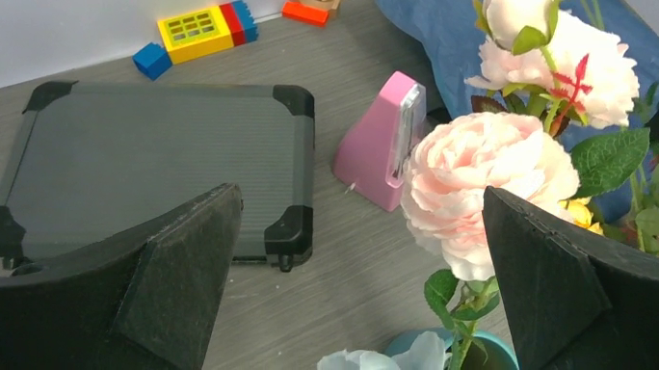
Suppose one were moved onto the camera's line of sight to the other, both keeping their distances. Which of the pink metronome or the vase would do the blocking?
the vase
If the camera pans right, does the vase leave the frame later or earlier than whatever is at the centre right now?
later
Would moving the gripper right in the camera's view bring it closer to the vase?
yes
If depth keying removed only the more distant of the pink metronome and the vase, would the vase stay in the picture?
yes
